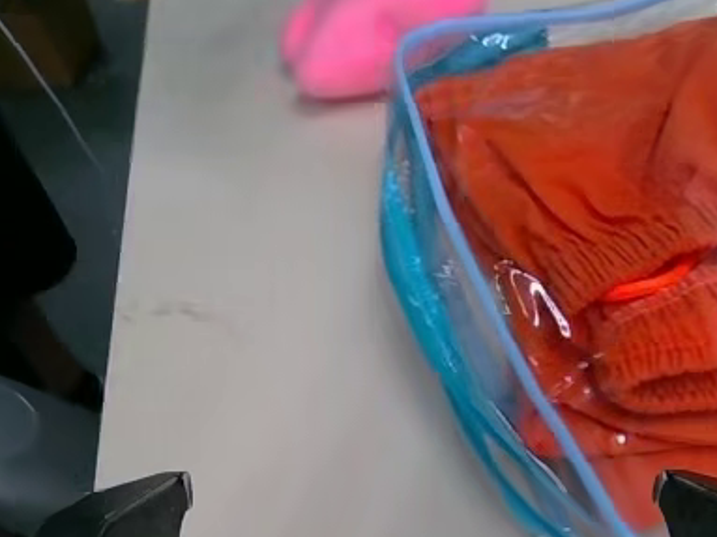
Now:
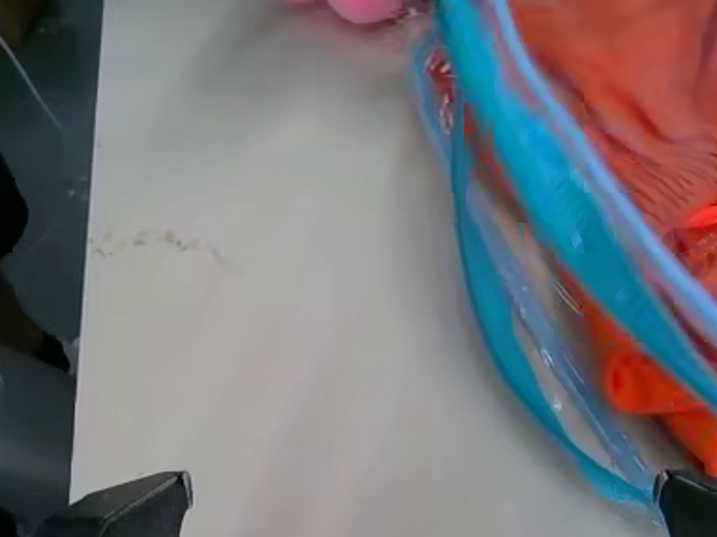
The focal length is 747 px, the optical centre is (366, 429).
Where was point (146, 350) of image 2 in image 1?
[162, 411]
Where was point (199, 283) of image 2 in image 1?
[209, 350]
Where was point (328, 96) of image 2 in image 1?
[328, 176]
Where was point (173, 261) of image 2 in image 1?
[187, 329]
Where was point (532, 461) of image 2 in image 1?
[488, 513]
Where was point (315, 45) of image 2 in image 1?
[319, 128]
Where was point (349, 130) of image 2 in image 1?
[345, 208]
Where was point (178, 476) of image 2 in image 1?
on the gripper
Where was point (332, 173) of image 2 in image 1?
[328, 248]
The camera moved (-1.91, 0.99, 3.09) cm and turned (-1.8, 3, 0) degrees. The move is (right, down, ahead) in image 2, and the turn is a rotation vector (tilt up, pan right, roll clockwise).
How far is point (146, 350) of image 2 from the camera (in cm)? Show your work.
Same point in image 1: (162, 411)
Lens distortion: small
Corrected for the turn = (162, 411) rotated by (1.8, -3, 0) degrees = (119, 387)
Parallax in y = 387 − 350 = 37 px
Pixels from centre = 387 − 429 = -42 px
Depth = (focal length × move down − pixels from centre × move ahead) ÷ parallax = (747 × 0.99 − (-42) × 3.09) ÷ 37 = (739.53 − (-129.78)) ÷ 37 = 869.31 ÷ 37 = 23.5 cm
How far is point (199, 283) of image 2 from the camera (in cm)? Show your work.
Same point in image 1: (209, 350)
Lens distortion: small
Corrected for the turn = (209, 350) rotated by (1.8, -3, 0) degrees = (167, 325)
Parallax in y = 325 − 283 = 42 px
Pixels from centre = 325 − 429 = -104 px
Depth = (focal length × move down − pixels from centre × move ahead) ÷ parallax = (747 × 0.99 − (-104) × 3.09) ÷ 42 = (739.53 − (-321.36)) ÷ 42 = 1060.89 ÷ 42 = 25.3 cm
